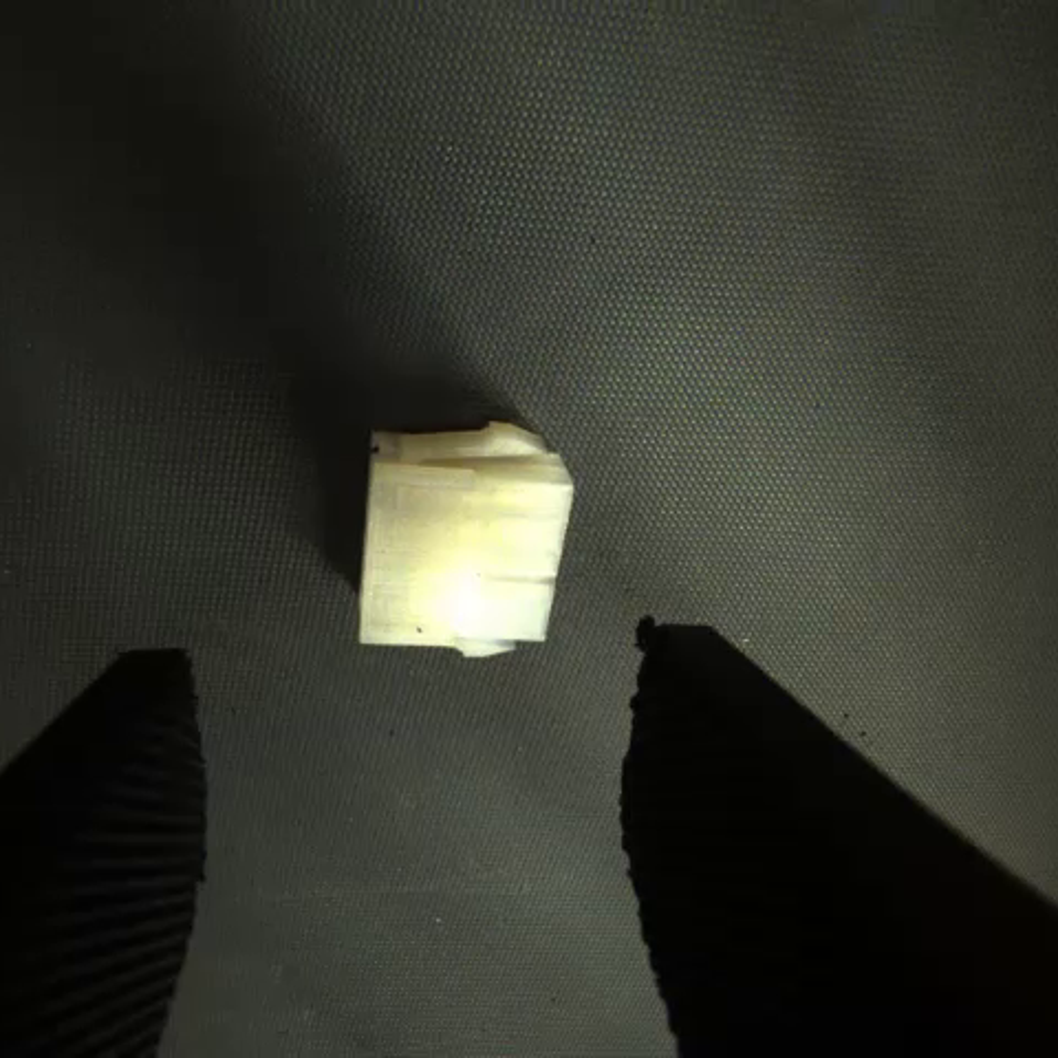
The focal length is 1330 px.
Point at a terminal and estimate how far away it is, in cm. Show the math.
Location: (457, 543)
Edges: (458, 650), (475, 431)
Apparent size = sqrt((475 - 458)^2 + (650 - 431)^2) = 220 px
Actual size ≈ 2.7 cm
Distance from the camera = focal length * actual size / apparent size = 1330 * 2.7 / 220 = 16.3 cm
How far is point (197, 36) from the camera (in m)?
0.139
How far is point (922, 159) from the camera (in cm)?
15.2
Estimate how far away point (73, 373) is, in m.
0.154
